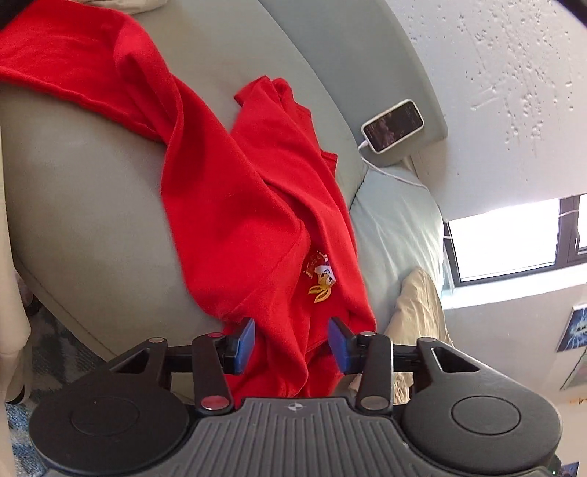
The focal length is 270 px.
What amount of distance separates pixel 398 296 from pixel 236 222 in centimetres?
31.7

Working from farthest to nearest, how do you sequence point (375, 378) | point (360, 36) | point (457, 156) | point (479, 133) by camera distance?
1. point (457, 156)
2. point (479, 133)
3. point (360, 36)
4. point (375, 378)

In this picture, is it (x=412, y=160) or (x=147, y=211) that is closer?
(x=147, y=211)

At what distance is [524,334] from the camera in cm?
110.6

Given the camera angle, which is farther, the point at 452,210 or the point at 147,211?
the point at 452,210

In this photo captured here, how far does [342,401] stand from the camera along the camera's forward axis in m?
0.061

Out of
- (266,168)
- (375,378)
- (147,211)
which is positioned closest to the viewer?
(375,378)

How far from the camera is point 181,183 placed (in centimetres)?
16.7

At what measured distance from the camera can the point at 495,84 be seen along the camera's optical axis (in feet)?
1.637

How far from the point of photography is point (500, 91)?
50.3 centimetres

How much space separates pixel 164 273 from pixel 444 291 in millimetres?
1350

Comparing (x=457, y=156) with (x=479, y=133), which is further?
(x=457, y=156)

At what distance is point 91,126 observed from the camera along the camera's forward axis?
0.393 feet

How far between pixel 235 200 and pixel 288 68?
369mm

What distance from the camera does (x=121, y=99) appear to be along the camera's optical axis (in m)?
0.133

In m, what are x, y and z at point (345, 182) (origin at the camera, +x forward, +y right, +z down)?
(0.491, 0.091, -0.142)

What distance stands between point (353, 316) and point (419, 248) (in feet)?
1.123

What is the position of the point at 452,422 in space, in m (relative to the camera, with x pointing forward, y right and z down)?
(0.048, 0.036, 0.039)

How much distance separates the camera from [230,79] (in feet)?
0.881

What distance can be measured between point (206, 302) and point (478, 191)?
928mm

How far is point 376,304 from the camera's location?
0.379 meters

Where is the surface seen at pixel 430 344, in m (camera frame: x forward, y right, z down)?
(0.091, 0.050, 0.033)

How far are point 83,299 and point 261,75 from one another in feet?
1.196
